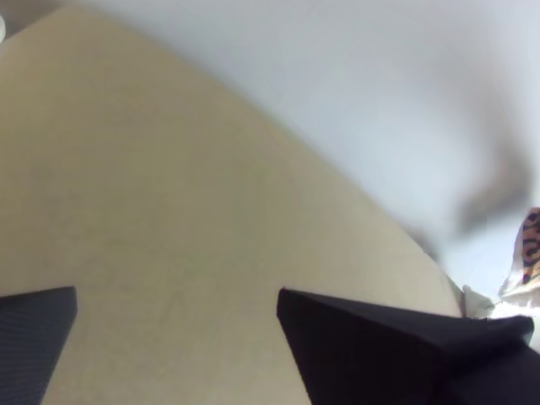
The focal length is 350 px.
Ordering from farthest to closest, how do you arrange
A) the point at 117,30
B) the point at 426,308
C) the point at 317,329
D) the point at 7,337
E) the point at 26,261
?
1. the point at 426,308
2. the point at 117,30
3. the point at 26,261
4. the point at 317,329
5. the point at 7,337

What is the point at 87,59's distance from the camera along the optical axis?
0.346 metres

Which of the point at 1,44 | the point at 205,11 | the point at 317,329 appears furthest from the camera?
the point at 205,11

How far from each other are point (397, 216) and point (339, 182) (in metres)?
0.326

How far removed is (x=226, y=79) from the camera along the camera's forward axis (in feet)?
2.047

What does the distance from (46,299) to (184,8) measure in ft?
1.943

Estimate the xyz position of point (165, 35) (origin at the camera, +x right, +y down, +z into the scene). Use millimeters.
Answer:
(-176, -312, 561)

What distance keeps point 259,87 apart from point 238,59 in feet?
0.222

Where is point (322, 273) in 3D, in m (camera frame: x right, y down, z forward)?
(0.068, 0.086, 0.418)

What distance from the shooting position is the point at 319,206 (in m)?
0.497

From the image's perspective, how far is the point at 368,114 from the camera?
0.651m

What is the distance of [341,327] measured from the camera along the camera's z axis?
79 millimetres

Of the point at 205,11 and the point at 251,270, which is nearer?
the point at 251,270

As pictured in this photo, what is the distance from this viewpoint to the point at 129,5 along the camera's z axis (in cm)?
51.9

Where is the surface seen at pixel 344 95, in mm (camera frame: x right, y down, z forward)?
(151, -201, 630)

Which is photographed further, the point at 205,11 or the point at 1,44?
the point at 205,11

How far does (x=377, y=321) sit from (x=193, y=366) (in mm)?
217

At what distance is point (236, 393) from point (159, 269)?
0.125m

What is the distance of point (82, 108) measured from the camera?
30.2 cm

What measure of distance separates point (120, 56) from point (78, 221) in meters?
0.260

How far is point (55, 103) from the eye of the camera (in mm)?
282

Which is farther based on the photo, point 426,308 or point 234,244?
point 426,308

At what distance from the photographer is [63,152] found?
26.1cm
